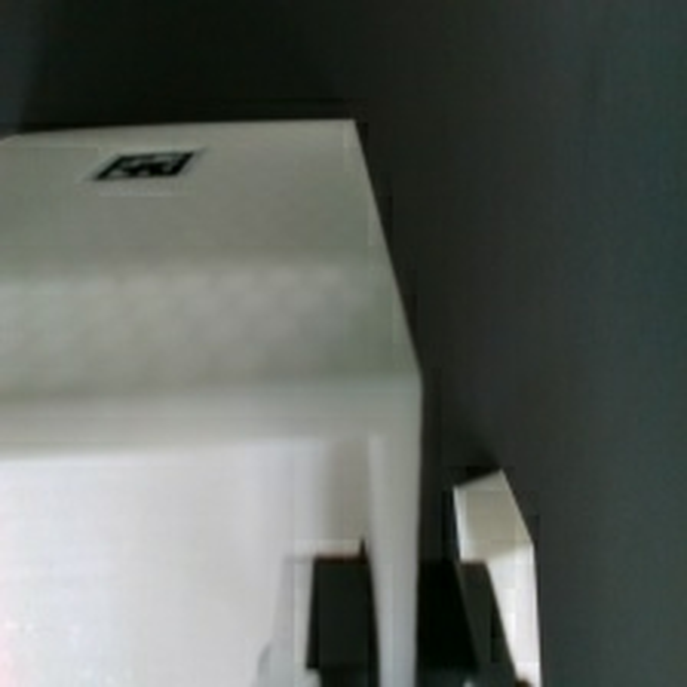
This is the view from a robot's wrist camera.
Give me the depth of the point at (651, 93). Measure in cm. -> Around 17.4 cm.
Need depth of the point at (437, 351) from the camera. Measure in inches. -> Around 7.4 in.
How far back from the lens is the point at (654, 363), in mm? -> Around 195 mm.
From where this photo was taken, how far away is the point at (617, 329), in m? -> Around 0.191 m.
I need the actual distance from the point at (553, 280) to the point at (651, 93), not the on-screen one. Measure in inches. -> Around 1.9 in.
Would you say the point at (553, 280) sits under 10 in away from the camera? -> Yes.
